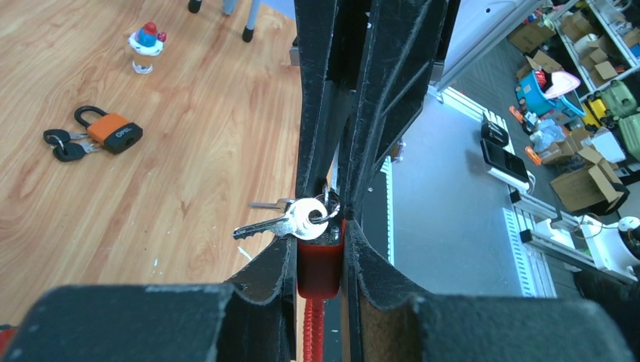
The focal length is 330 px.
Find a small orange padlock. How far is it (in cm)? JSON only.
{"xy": [112, 131], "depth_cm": 39.4}
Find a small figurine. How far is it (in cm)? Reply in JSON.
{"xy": [147, 41], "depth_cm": 43.2}
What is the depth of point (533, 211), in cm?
83.1
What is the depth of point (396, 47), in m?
0.109
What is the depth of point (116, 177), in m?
0.392
